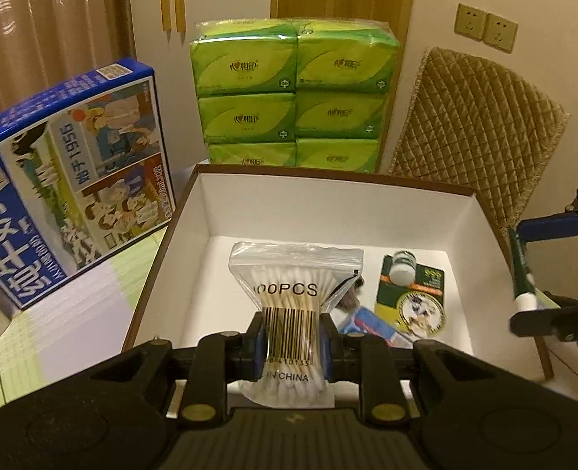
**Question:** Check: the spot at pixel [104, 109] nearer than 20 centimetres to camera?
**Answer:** No

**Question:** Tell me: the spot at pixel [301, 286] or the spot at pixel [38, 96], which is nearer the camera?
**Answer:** The spot at pixel [301, 286]

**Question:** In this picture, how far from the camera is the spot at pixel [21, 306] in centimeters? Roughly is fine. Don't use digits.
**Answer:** Thirty-two centimetres

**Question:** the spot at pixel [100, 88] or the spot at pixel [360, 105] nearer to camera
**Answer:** The spot at pixel [100, 88]

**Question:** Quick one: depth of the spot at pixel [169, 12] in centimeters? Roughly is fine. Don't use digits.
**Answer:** Sixty-seven centimetres

